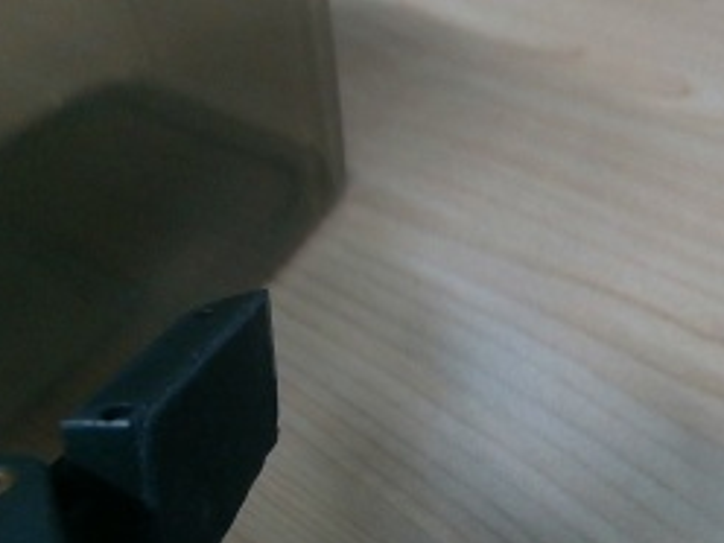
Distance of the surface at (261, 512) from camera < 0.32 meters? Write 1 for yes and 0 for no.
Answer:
1
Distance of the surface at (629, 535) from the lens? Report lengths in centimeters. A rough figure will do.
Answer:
Roughly 12 centimeters from the viewpoint.
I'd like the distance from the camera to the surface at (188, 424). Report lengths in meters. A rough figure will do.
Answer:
0.07 meters from the camera.
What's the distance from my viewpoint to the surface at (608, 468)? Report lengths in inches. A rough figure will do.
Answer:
Around 5 inches.
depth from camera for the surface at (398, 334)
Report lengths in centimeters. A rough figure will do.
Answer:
It's 16 centimeters away.
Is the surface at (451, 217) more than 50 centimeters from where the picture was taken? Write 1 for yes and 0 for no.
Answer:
0
